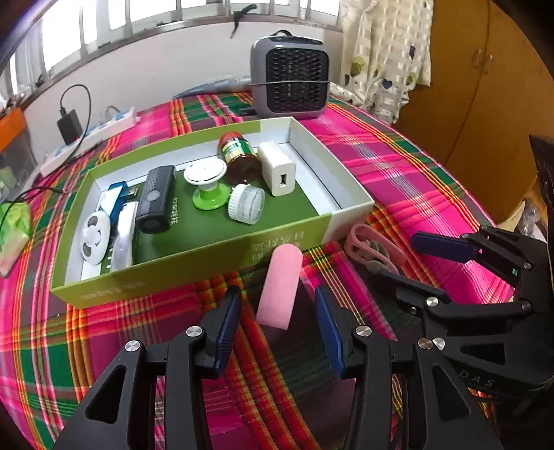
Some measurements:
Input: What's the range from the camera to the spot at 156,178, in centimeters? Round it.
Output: 16 cm
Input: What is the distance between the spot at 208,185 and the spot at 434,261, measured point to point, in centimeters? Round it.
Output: 20 cm
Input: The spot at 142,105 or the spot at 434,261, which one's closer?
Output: the spot at 434,261
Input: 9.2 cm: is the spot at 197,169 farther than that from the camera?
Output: yes
